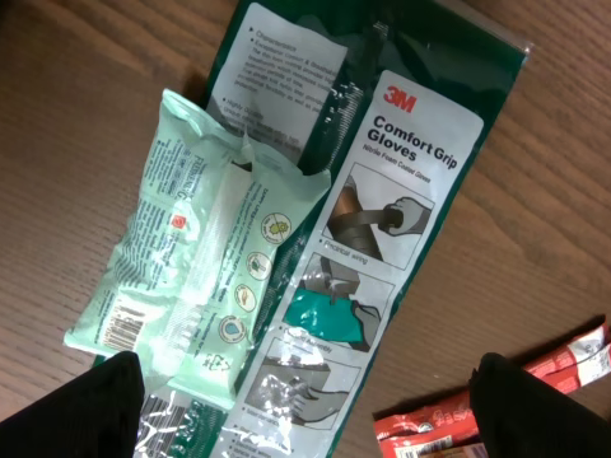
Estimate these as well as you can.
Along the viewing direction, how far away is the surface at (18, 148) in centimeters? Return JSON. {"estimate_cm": 19.6}
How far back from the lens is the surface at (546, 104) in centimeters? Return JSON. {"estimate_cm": 22.3}
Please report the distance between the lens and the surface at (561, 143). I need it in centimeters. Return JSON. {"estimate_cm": 22.7}
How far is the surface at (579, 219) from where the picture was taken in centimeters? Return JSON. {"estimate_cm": 23.5}
